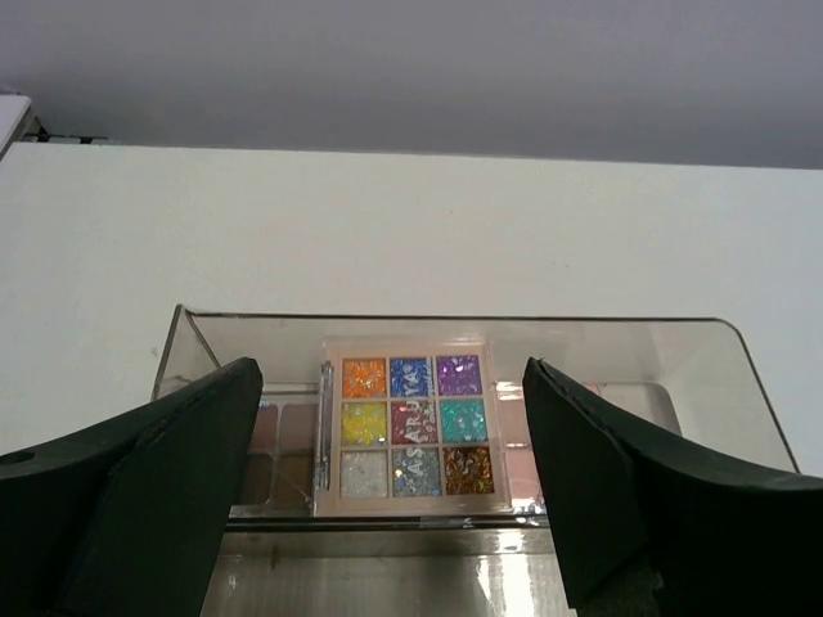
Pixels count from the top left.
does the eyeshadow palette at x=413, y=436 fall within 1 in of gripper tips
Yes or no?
no
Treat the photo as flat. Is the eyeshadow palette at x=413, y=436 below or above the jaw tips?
below
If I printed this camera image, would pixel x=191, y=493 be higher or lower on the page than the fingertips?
lower
